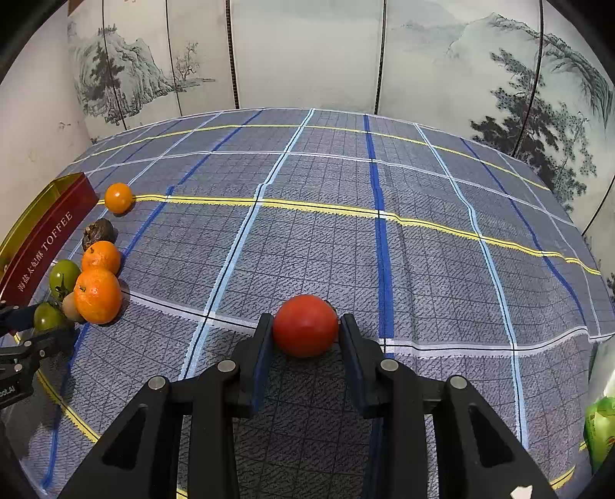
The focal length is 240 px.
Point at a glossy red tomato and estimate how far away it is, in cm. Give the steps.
Position in the image: (304, 323)
Opposite edges: (273, 326), (338, 326)
Size in pixels = 338 - 273 = 65 px
Physical size ≈ 3.0 cm
Depth = focal length · physical size / size in pixels = 240 · 3.0 / 65 = 11.1 cm
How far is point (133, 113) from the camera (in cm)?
90.7
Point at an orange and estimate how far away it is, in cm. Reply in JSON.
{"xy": [103, 255], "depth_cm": 13.2}
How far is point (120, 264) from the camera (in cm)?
15.6
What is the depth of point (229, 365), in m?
0.076
